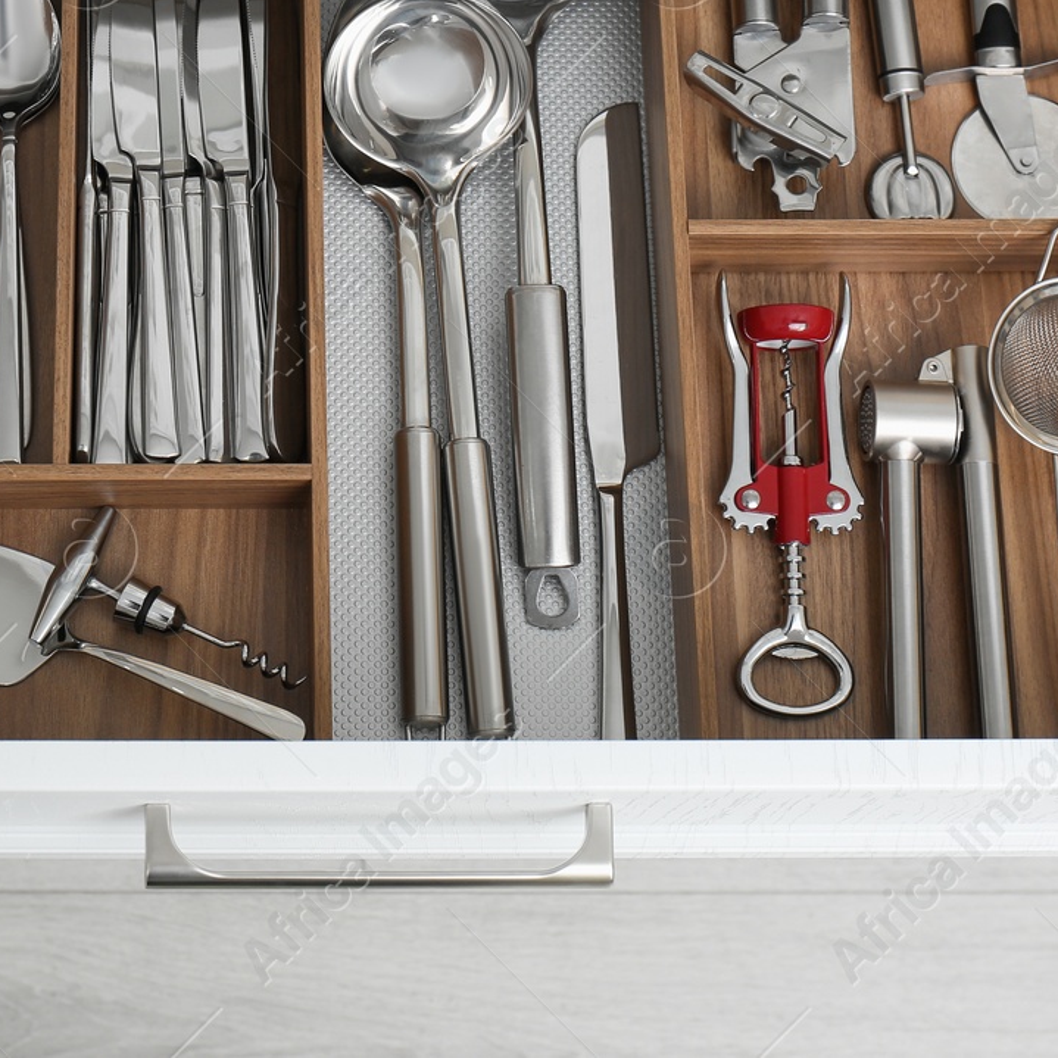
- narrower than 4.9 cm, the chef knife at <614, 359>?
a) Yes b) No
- a
